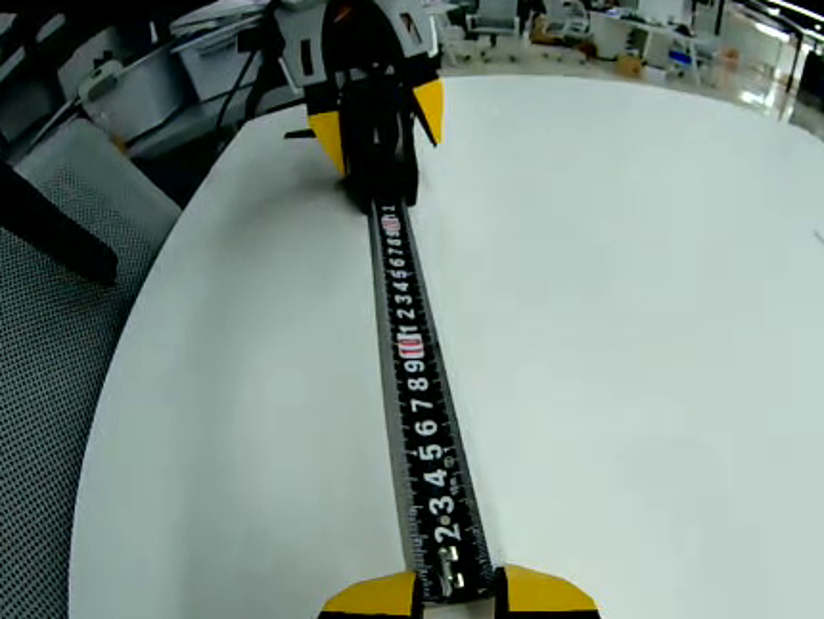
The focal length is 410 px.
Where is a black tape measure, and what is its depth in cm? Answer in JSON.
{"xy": [445, 539], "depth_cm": 12.1}
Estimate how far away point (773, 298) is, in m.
0.193
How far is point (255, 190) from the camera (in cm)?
28.2
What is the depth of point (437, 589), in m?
0.111
